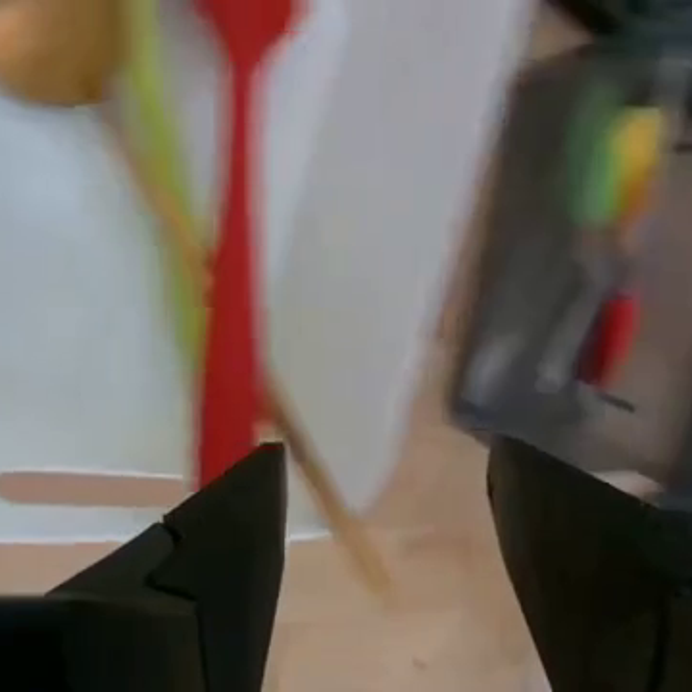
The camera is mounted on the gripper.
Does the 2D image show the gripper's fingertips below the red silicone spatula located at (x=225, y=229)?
yes
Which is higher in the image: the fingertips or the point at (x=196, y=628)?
the fingertips
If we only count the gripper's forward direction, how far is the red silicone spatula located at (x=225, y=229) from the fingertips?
0.069m
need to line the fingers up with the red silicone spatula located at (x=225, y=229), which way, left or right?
left
